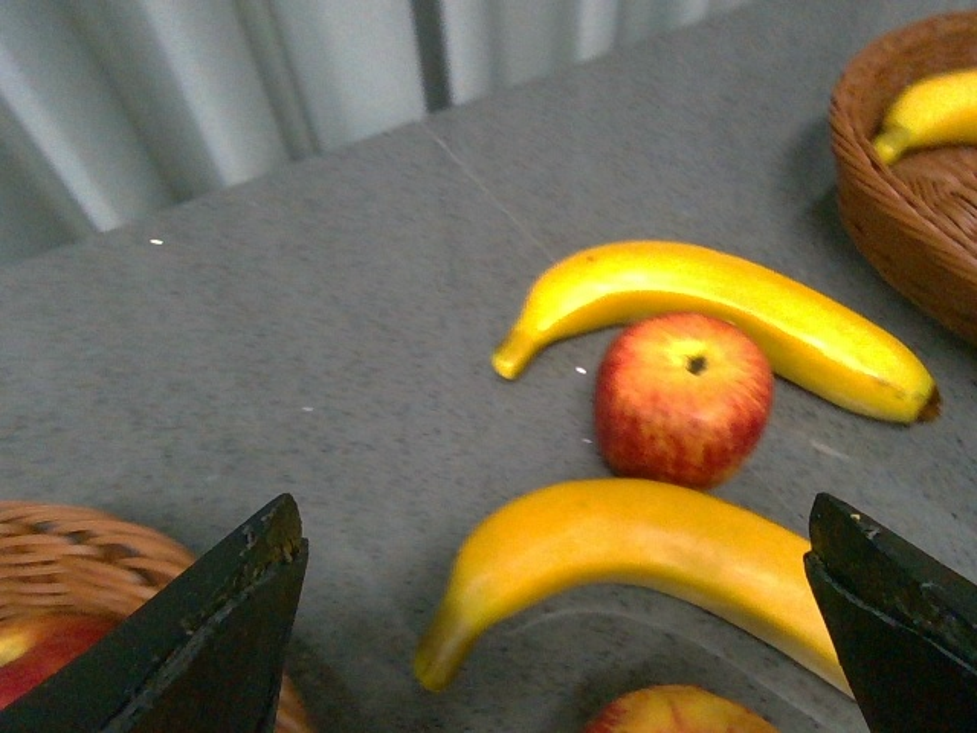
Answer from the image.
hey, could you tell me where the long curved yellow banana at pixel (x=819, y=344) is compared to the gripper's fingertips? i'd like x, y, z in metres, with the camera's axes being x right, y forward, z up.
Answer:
(0.136, 0.163, 0.035)
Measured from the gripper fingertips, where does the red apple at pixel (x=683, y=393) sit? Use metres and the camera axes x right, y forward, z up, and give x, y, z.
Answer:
(0.061, 0.118, 0.015)
